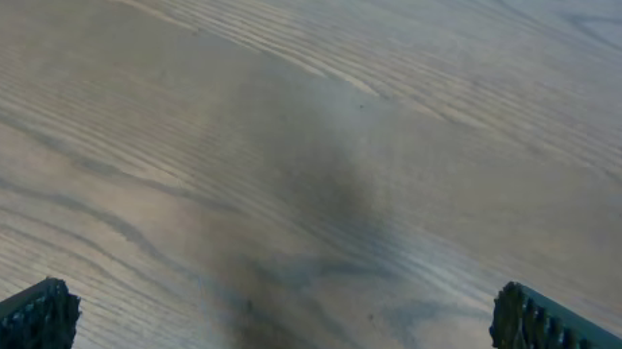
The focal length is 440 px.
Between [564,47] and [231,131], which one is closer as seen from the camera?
[231,131]

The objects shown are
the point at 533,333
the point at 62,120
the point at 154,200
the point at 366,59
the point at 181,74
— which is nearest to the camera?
the point at 533,333

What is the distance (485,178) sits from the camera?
0.43 m

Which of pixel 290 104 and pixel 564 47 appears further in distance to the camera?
pixel 564 47

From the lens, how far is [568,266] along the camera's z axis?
1.302 ft

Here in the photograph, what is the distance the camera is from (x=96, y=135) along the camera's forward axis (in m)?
0.39

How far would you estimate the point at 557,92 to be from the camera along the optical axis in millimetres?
504

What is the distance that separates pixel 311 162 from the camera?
0.41 meters

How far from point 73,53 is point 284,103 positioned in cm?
22.7

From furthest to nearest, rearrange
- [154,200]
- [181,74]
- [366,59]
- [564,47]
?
[564,47]
[366,59]
[181,74]
[154,200]

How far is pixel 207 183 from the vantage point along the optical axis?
0.39m

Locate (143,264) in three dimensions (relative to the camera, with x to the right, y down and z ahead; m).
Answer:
(-0.133, 0.071, 0.344)

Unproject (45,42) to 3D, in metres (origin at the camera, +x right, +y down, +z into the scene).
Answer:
(-0.281, -0.139, 0.439)

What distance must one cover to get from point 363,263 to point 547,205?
19.3 centimetres

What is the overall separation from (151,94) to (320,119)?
0.17 meters

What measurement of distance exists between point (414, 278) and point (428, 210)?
0.215ft

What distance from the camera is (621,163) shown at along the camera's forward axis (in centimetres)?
46.4

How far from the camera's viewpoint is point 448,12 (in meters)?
0.55

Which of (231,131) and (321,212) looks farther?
(231,131)

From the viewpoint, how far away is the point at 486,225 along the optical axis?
0.41m

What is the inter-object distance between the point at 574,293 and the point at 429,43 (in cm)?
29.8

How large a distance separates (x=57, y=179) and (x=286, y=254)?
0.683 ft

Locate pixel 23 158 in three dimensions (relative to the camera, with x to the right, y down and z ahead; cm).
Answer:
(-25.4, -1.4, 37.3)
